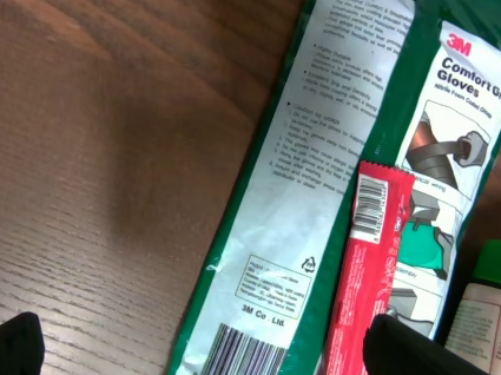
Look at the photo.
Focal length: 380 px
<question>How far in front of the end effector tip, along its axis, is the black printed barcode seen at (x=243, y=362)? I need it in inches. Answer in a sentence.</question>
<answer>The approach-axis offset between the TCP and the black printed barcode seen at (x=243, y=362) is 2.6 in.</answer>
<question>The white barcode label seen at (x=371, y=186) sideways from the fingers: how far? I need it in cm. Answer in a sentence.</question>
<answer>The lateral move that lines the hand up with the white barcode label seen at (x=371, y=186) is 8.7 cm right.</answer>
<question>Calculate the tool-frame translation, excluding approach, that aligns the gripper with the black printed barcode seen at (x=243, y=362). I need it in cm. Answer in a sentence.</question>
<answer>To line the gripper up with the black printed barcode seen at (x=243, y=362) in its own frame, it should move 2.2 cm right and 8.5 cm down.</answer>
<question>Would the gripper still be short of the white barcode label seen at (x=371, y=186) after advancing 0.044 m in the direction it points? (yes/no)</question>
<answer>yes</answer>
